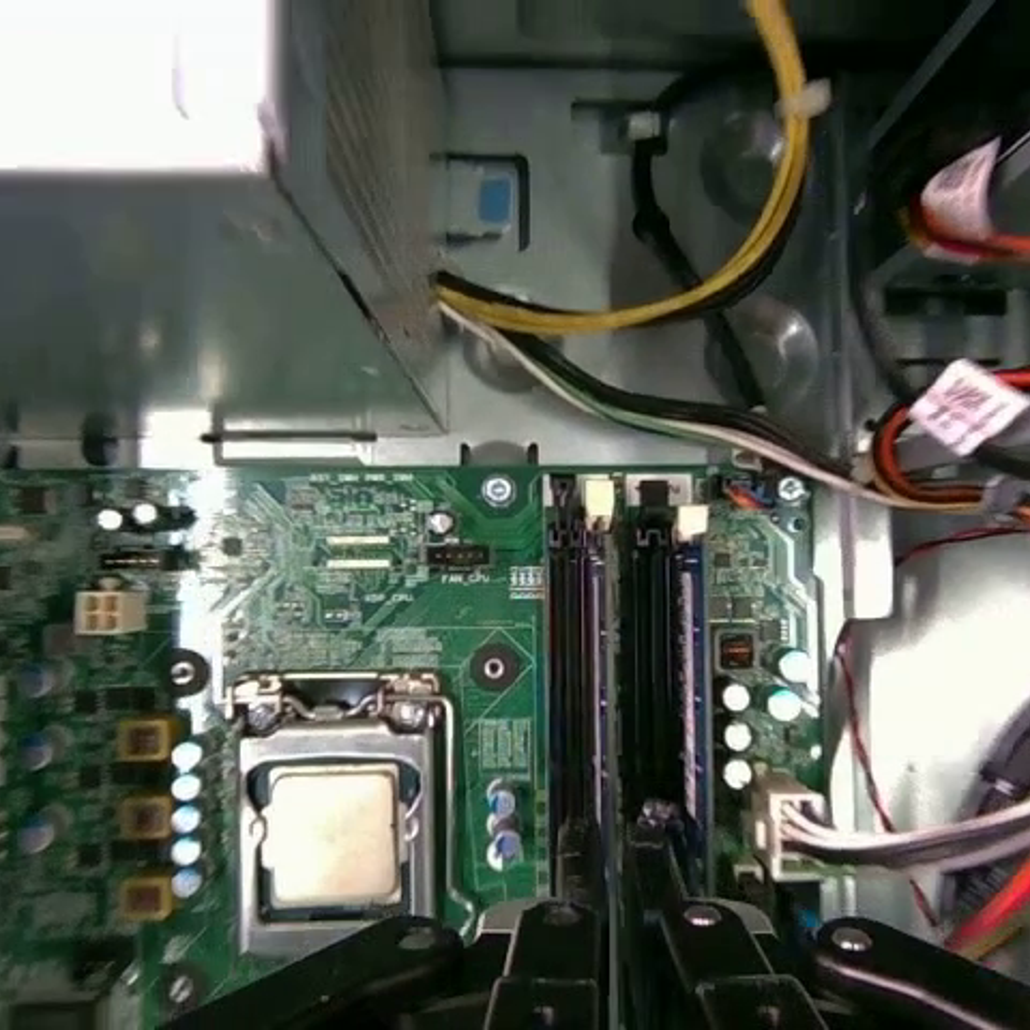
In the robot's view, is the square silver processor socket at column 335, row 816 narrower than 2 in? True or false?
true
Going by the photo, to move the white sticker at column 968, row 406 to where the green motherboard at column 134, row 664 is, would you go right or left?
left
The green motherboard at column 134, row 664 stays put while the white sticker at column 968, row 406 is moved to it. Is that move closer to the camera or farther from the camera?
farther
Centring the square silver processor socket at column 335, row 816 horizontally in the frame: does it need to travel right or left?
right
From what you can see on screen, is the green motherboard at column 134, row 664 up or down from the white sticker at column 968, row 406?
down
